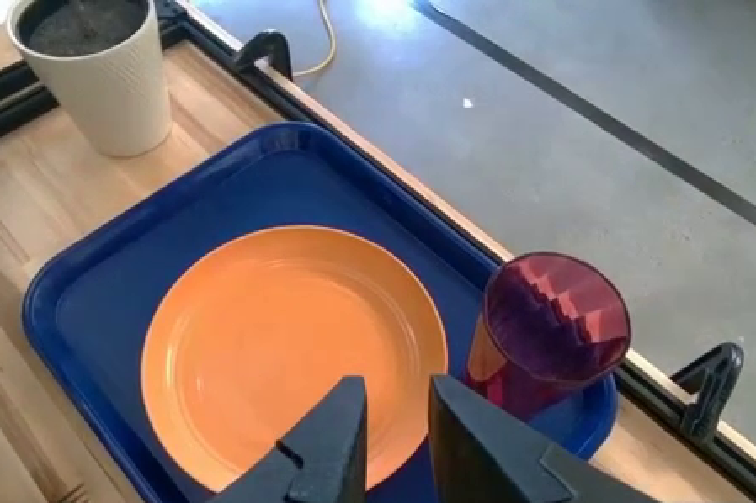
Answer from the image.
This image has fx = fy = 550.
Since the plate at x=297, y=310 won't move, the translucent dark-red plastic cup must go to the left in the image to meet it.
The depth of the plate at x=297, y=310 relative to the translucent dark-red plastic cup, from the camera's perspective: farther.
